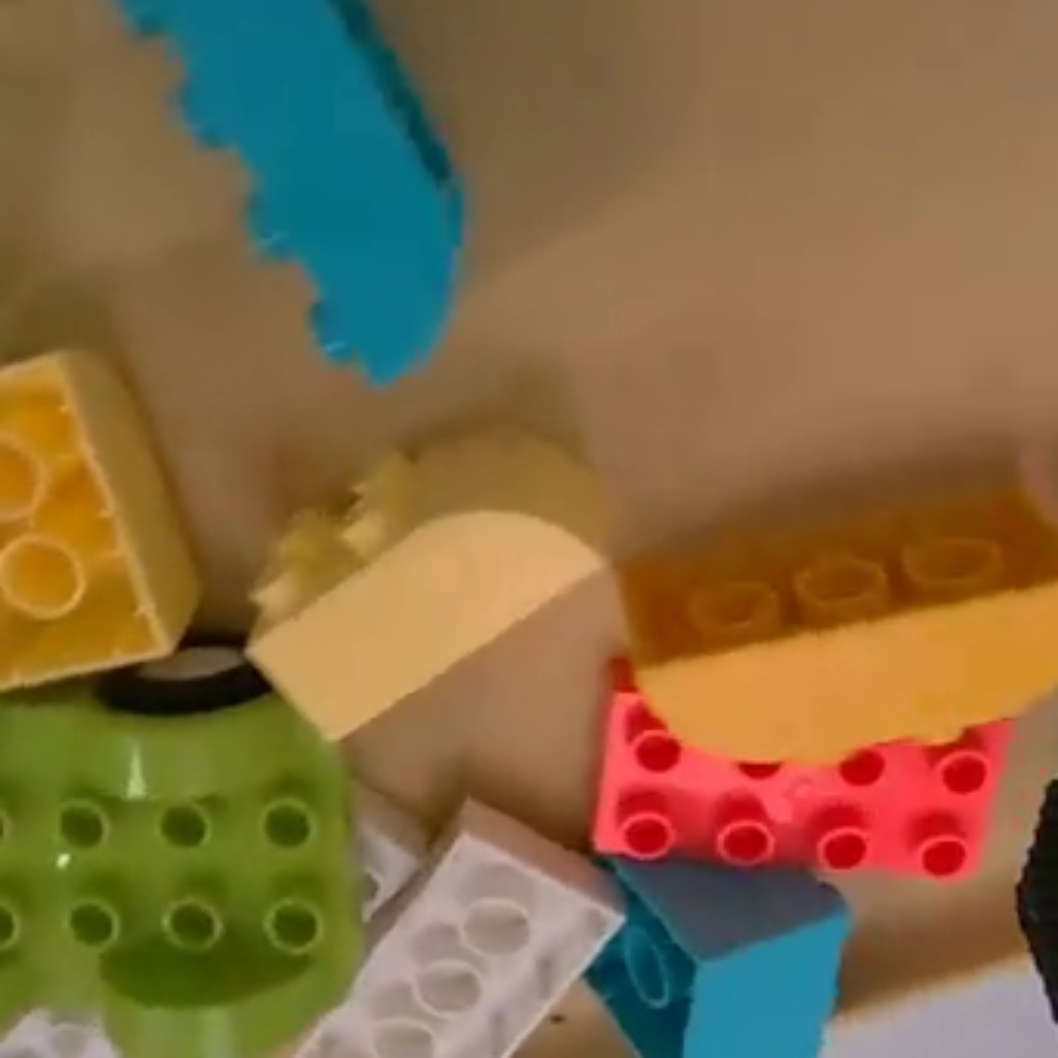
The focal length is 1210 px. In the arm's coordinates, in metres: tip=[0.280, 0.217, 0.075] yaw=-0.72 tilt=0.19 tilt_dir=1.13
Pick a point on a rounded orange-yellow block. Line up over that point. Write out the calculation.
Rounded orange-yellow block: at (858, 623)
Going straight down, the gripper lands at: (478, 524)
Error right in the image ≈ 0.052 m
Error up in the image ≈ -0.015 m
Image right, in the arm's axes = (cos(yaw), sin(yaw)) = (cos(-0.72), sin(-0.72)) = (0.752, -0.659)
Image up, in the arm's axes = (-sin(yaw), cos(yaw)) = (0.659, 0.752)
Move = error right · image right + error up · image up = 0.052 · (0.752, -0.659) + (-0.015) · (0.659, 0.752) = (0.029, -0.046) m
Target = tip + move = (0.280, 0.217) + (0.029, -0.046) = (0.309, 0.171) m
Distance to move = √(0.029² + (-0.046)²) = 0.054 m
Lined up already (within 0.02 m)? 0.054 ≥ 0.02, so no
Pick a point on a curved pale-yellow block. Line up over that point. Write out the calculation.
Curved pale-yellow block: at (428, 573)
Going straight down, the gripper lands at: (478, 524)
Error right in the image ≈ -0.007 m
Error up in the image ≈ -0.007 m
Image right, in the arm's axes = (cos(yaw), sin(yaw)) = (cos(-0.72), sin(-0.72)) = (0.752, -0.659)
Image up, in the arm's axes = (-sin(yaw), cos(yaw)) = (0.659, 0.752)
Move = error right · image right + error up · image up = -0.007 · (0.752, -0.659) + (-0.007) · (0.659, 0.752) = (-0.010, -0.001) m
Target = tip + move = (0.280, 0.217) + (-0.010, -0.001) = (0.270, 0.216) m
Distance to move = √((-0.010)² + (-0.001)²) = 0.010 m
Lined up already (within 0.02 m)? 0.010 < 0.02, so yes
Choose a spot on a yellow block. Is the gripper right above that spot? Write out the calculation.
Yellow block: at (35, 521)
Going straight down, the gripper lands at: (478, 524)
Error right in the image ≈ -0.066 m
Error up in the image ≈ -0.006 m
Image right, in the arm's axes = (cos(yaw), sin(yaw)) = (cos(-0.72), sin(-0.72)) = (0.752, -0.659)
Image up, in the arm's axes = (-sin(yaw), cos(yaw)) = (0.659, 0.752)
Move = error right · image right + error up · image up = -0.066 · (0.752, -0.659) + (-0.006) · (0.659, 0.752) = (-0.054, 0.039) m
Target = tip + move = (0.280, 0.217) + (-0.054, 0.039) = (0.226, 0.256) m
Distance to move = √((-0.054)² + 0.039²) = 0.067 m
Lined up (within 0.02 m)? 0.067 ≥ 0.02, so no
